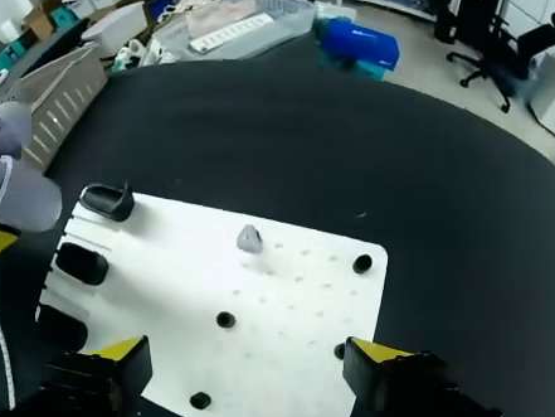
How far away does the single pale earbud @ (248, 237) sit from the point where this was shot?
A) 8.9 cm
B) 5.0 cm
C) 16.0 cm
C) 16.0 cm
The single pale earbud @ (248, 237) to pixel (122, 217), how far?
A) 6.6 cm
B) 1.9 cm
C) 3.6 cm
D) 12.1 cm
D) 12.1 cm
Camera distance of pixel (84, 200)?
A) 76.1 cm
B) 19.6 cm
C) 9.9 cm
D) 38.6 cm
B) 19.6 cm
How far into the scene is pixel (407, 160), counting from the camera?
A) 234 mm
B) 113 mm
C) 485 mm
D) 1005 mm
A) 234 mm
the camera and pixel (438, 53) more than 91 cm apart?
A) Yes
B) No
A) Yes
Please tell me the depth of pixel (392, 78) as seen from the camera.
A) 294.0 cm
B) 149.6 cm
B) 149.6 cm
